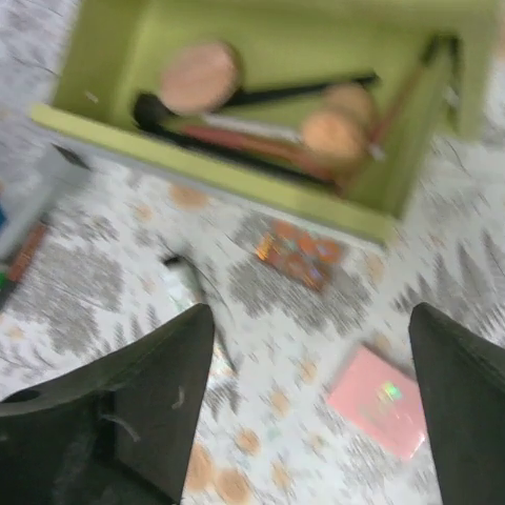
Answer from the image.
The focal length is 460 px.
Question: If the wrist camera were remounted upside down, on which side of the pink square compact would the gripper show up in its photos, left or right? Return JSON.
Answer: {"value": "right"}

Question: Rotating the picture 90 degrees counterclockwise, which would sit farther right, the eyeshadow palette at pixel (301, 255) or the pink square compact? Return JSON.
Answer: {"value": "the pink square compact"}

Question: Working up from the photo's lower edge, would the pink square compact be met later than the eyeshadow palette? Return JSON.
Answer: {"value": "no"}

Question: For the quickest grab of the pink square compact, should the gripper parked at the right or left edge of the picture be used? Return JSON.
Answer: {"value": "right"}

